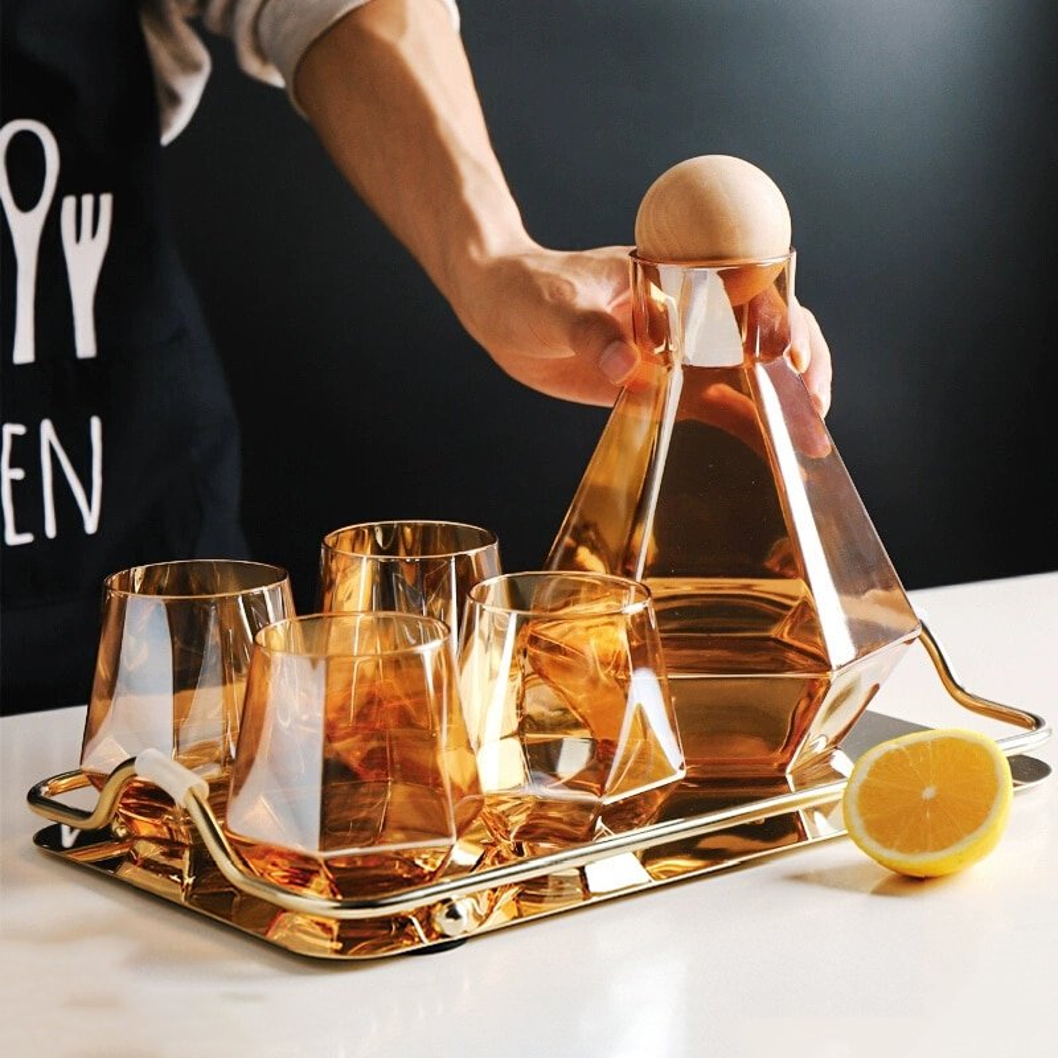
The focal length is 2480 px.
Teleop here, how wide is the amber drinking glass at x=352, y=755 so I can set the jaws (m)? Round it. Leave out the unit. 0.10
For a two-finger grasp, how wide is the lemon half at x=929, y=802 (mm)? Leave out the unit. 64
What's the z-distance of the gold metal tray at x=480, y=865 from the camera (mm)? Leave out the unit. 894
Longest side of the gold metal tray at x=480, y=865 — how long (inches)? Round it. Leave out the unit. 14
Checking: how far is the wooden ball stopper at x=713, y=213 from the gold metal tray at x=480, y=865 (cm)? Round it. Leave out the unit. 27
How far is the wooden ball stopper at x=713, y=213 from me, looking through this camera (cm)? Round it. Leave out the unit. 96
